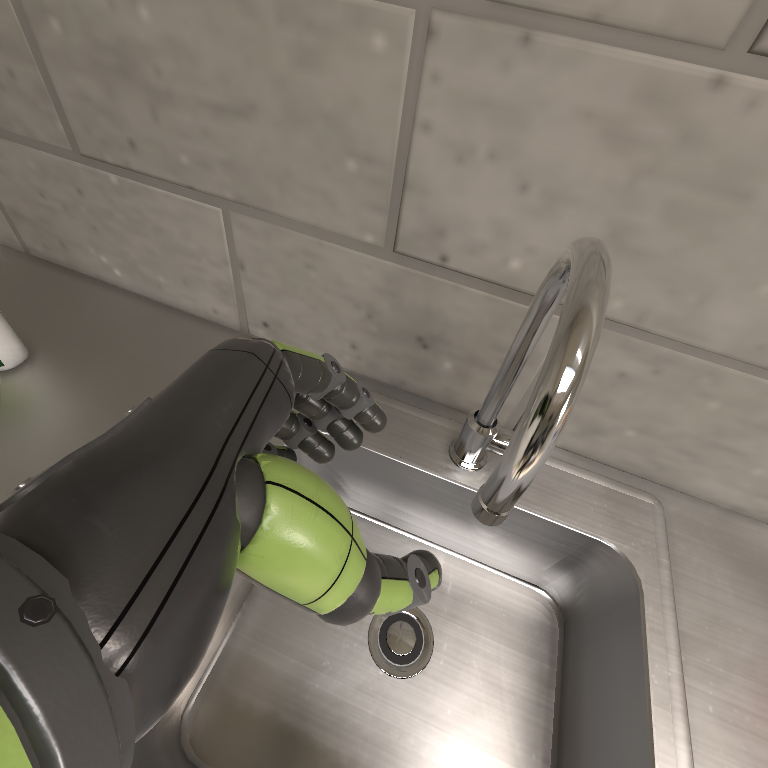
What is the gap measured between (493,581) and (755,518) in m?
0.366

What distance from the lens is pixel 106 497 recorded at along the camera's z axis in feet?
0.224

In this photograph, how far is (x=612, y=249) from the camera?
393mm

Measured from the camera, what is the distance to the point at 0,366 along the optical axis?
0.557 m

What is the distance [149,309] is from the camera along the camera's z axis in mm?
686

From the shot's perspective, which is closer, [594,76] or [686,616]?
[594,76]

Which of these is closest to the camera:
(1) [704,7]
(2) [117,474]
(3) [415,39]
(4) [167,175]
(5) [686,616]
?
(2) [117,474]

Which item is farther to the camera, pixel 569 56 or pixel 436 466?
pixel 436 466

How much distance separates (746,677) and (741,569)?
0.128 meters

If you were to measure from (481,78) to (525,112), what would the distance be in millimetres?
46

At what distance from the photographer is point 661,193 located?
350mm

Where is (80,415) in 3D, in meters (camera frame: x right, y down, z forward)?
(-0.398, 0.041, 0.537)

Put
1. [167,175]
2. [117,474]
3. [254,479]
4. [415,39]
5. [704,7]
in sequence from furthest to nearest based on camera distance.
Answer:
1. [167,175]
2. [415,39]
3. [704,7]
4. [254,479]
5. [117,474]

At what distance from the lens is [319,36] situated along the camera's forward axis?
0.361 meters

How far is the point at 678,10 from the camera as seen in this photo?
10.94 inches

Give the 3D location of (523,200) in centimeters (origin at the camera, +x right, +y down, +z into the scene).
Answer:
(13.3, -17.5, 39.1)

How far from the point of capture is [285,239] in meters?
0.523

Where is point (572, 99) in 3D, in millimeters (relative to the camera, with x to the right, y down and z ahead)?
(151, -228, 328)

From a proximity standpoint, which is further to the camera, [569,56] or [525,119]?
[525,119]

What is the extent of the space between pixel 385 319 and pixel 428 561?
423 mm

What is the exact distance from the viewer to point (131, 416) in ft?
0.313

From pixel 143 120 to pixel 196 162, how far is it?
7.1cm

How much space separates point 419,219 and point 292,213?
0.523 feet
